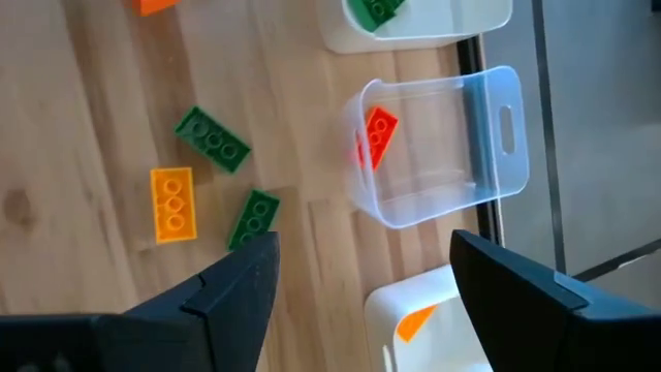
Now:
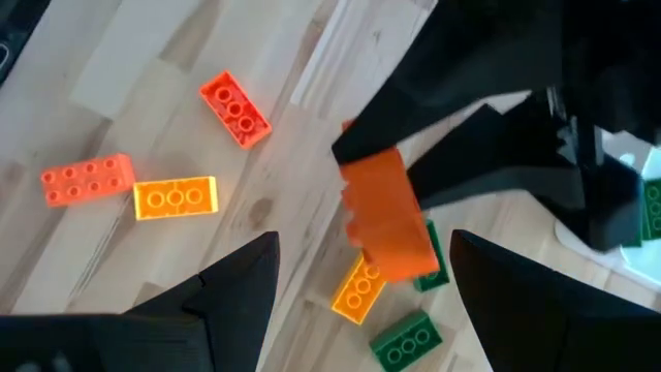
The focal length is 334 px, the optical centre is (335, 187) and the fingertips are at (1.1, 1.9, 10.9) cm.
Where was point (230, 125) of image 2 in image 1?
out of view
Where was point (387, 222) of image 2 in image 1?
out of view
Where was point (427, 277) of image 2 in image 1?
[226, 157]
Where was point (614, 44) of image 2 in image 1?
out of view
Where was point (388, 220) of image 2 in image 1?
out of view
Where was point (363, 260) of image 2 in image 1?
[155, 183]
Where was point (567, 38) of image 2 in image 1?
out of view
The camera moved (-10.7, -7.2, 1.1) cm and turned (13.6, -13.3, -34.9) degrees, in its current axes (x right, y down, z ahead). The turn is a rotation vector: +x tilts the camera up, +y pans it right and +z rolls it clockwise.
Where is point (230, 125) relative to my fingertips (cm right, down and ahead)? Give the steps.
Match in image 1: out of view, so can't triangulate
Estimated depth ≈ 30.2 cm
Right of the camera = (x − centre x) × depth / focal length = (230 − 335) × 30.2 / 334 = -9.5 cm
Down from the camera = (y − centre y) × depth / focal length = (125 − 187) × 30.2 / 334 = -5.6 cm
From the fingertips = (right, down, depth) − fingertips = (-9.5, -5.6, 30.2) − (1.1, 1.9, 10.9) = (-10.6, -7.5, 19.3) cm
Between the fingers? no
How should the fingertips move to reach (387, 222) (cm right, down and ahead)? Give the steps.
Match in image 1: out of view, so can't triangulate
Estimated depth ≈ 11.2 cm
Right of the camera = (x − centre x) × depth / focal length = (387 − 335) × 11.2 / 334 = 1.7 cm
Down from the camera = (y − centre y) × depth / focal length = (222 − 187) × 11.2 / 334 = 1.2 cm
From the fingertips = (right, down, depth) − fingertips = (1.7, 1.2, 11.2) − (1.1, 1.9, 10.9) = (0.6, -0.7, 0.3) cm
Between the fingers? maybe
